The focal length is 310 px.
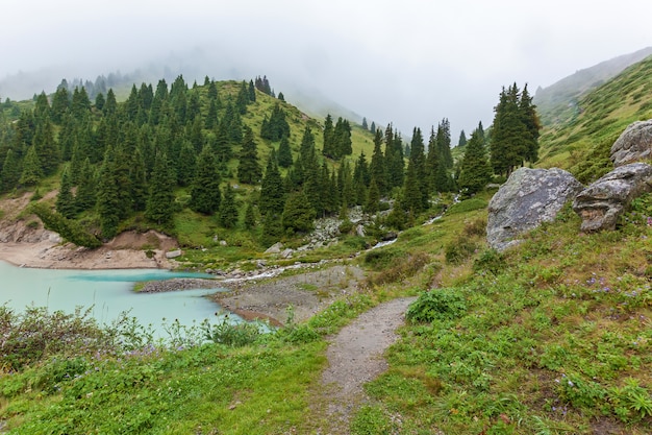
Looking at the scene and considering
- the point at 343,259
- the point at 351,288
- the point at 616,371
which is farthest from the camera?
the point at 343,259

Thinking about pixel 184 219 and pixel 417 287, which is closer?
pixel 417 287

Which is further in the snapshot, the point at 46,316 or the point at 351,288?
the point at 351,288

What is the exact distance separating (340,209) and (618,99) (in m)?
66.3

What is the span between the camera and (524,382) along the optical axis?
6.35 meters

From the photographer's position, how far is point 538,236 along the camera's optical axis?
558 inches

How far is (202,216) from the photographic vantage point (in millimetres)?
69000

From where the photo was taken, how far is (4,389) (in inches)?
347

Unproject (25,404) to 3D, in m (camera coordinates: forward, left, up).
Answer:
(8.00, 7.73, -4.80)

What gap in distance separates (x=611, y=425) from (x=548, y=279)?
6245 mm

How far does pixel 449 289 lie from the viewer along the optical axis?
1250 cm

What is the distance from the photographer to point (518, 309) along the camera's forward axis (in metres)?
9.27

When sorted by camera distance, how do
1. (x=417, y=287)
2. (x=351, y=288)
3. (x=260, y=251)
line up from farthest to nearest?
(x=260, y=251)
(x=351, y=288)
(x=417, y=287)

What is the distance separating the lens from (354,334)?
11.4 metres

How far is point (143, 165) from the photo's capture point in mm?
70375

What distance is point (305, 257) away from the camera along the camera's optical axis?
49.5 meters

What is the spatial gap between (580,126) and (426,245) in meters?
58.5

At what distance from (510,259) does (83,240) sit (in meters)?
67.5

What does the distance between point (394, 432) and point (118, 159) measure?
76938mm

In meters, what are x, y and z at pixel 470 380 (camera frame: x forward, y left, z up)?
(6.81, -3.16, -3.56)

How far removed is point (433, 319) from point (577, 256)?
5.48m

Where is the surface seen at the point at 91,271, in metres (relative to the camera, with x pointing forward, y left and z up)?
(50.03, 37.78, -8.71)

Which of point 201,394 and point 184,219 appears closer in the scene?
point 201,394
